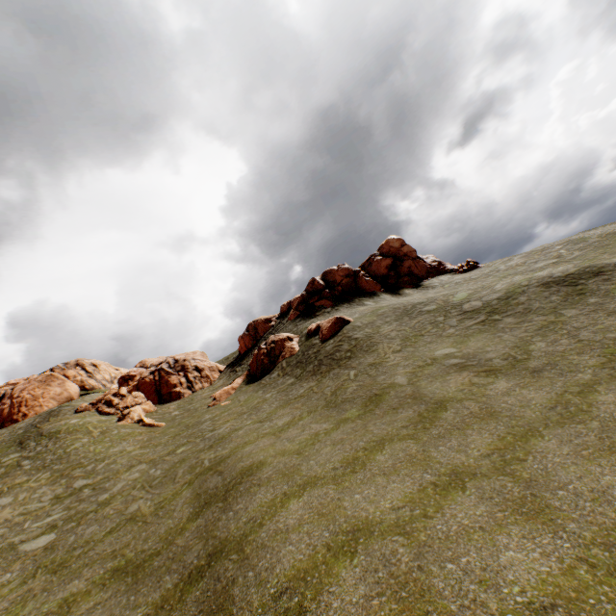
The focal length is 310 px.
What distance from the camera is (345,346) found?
22375mm

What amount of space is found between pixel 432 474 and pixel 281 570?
4.32m

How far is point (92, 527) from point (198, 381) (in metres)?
25.8

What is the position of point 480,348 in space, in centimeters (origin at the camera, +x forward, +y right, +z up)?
(1534, 861, -204)

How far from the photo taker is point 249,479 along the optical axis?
1098 cm

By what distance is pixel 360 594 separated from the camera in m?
5.28

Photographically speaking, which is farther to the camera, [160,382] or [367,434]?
[160,382]

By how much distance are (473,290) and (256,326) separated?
2823cm

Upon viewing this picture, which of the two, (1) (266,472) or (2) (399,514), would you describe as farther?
(1) (266,472)

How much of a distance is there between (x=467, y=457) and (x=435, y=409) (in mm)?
3238

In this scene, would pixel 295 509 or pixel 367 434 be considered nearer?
pixel 295 509

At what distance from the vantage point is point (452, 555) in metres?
5.42

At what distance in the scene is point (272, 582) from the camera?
20.6ft

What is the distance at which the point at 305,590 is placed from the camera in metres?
5.72

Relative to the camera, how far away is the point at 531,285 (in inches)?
747

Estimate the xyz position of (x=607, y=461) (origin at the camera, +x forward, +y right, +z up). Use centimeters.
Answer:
(681, 663, -340)

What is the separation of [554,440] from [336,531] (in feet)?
20.0

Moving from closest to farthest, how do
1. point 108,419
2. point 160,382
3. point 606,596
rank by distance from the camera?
point 606,596, point 108,419, point 160,382

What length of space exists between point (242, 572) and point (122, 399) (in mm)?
29290

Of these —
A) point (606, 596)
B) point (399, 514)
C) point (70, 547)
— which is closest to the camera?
point (606, 596)

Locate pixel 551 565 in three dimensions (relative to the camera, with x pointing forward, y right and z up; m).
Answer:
(4.88, 3.85, -4.08)

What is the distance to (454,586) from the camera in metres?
4.88

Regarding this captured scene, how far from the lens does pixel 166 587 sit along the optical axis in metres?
8.09
